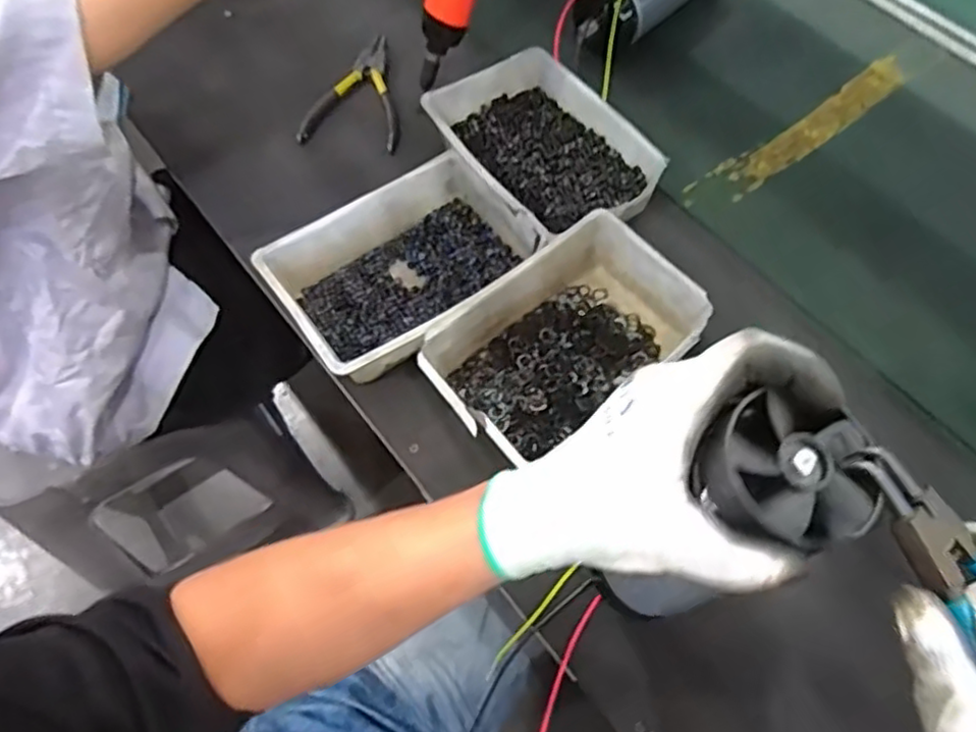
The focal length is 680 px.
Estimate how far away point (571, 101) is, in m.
0.607
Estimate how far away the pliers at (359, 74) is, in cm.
68.7
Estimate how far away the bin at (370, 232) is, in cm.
57.2
